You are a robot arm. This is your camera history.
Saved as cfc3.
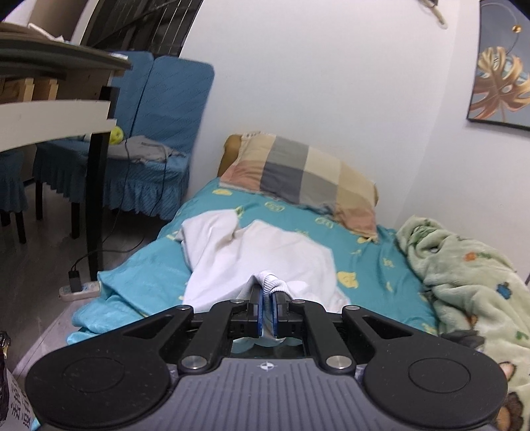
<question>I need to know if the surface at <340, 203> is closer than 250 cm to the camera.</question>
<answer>yes</answer>
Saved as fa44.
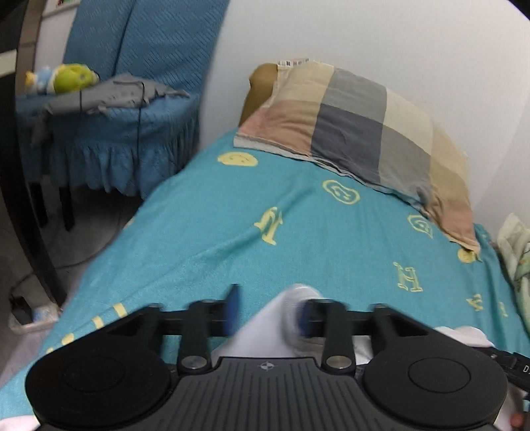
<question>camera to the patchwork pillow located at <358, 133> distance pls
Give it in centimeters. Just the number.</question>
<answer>47.9</answer>
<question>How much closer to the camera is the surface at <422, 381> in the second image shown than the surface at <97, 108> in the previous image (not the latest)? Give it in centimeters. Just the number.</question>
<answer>43.6</answer>
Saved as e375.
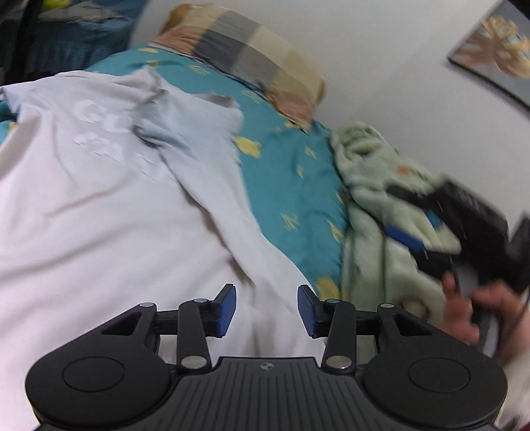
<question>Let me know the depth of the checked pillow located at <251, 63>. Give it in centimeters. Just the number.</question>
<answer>76.0</answer>
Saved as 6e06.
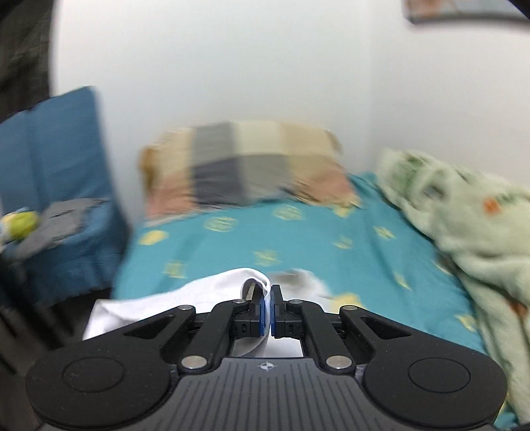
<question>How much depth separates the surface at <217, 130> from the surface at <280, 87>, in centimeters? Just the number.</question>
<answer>16.7</answer>
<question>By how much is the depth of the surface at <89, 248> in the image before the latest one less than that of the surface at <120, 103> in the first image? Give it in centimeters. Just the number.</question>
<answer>84.6</answer>
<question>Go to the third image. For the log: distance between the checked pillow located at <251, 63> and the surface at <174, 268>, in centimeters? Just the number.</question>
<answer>82.5</answer>
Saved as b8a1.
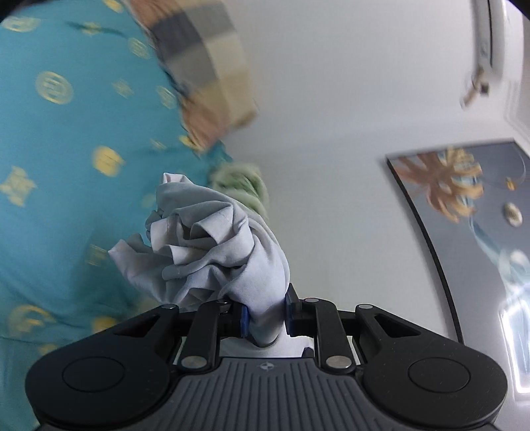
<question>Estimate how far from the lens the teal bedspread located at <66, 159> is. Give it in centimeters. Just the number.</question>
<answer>32.0</answer>
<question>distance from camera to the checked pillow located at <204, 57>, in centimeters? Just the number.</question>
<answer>68.2</answer>
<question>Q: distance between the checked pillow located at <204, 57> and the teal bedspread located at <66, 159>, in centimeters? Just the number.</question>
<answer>60.1</answer>
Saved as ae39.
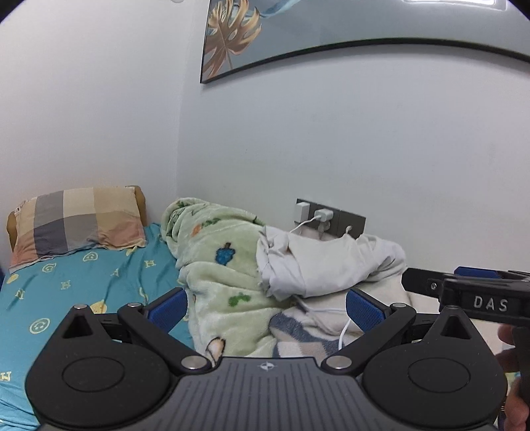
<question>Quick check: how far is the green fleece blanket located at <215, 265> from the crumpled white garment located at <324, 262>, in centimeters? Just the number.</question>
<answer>25.9</answer>
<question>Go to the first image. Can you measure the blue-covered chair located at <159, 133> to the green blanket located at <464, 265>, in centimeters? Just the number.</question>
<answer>139.6</answer>
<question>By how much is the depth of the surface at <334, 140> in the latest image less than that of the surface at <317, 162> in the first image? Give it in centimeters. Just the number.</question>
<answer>33.9</answer>
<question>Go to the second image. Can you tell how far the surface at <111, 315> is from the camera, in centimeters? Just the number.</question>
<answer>15.2</answer>
